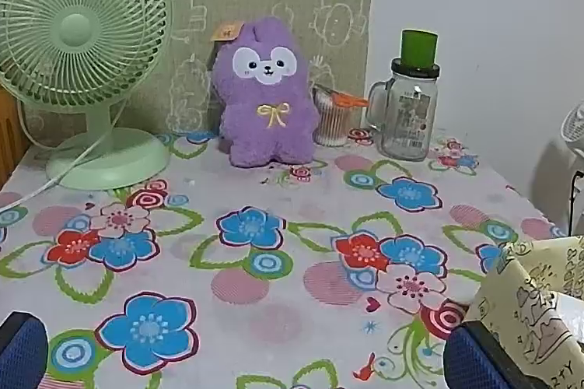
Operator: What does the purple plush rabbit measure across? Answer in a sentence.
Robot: The purple plush rabbit measures 0.125 meters across.
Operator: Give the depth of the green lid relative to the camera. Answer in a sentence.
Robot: Along the camera's viewing axis, the green lid is 0.620 meters out.
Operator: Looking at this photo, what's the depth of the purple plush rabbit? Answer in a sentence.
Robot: From where the picture was taken, the purple plush rabbit is about 0.637 meters away.
